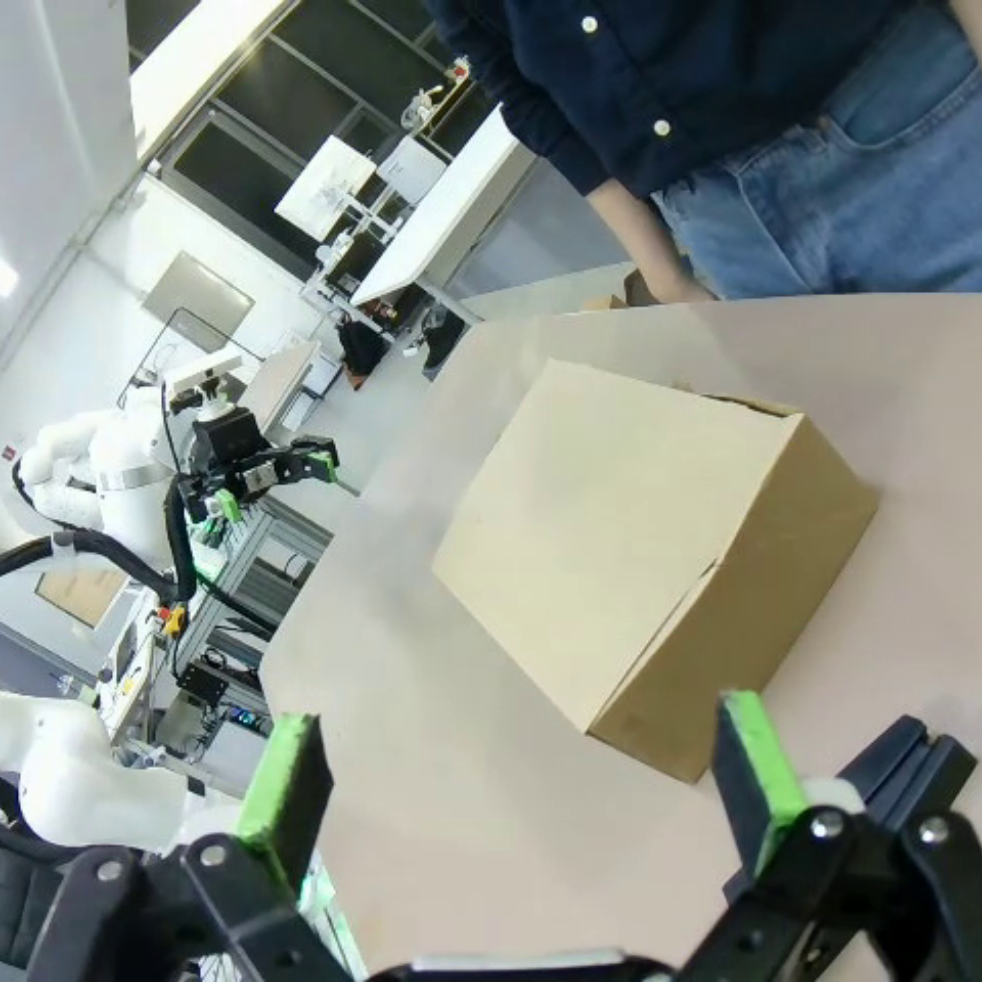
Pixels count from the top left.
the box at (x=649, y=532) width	18 centimetres
